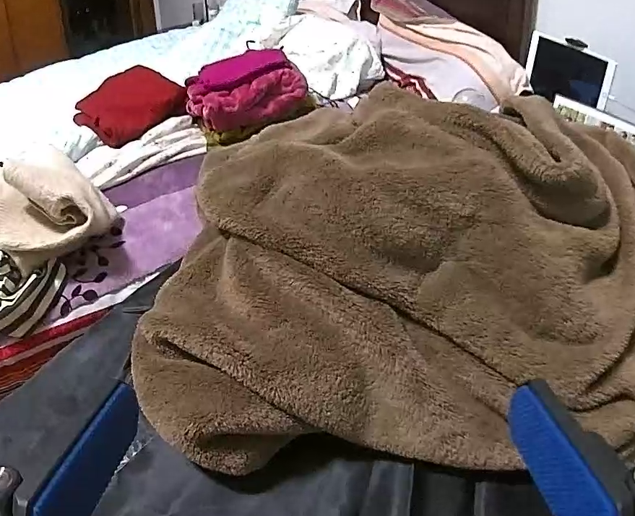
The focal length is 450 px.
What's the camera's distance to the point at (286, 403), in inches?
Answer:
About 7.4in.
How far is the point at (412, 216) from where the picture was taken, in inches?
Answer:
Around 8.1in.
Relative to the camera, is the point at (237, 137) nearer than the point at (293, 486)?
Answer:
No.
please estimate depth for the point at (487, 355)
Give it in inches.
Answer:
Maybe 7.4in.
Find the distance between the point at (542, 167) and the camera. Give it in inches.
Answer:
About 7.7in.
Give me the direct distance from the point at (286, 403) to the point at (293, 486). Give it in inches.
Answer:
Approximately 1.8in.
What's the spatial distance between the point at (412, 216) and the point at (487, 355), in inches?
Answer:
Best guess: 2.9in.
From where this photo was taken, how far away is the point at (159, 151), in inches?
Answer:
It's roughly 36.4in from the lens.
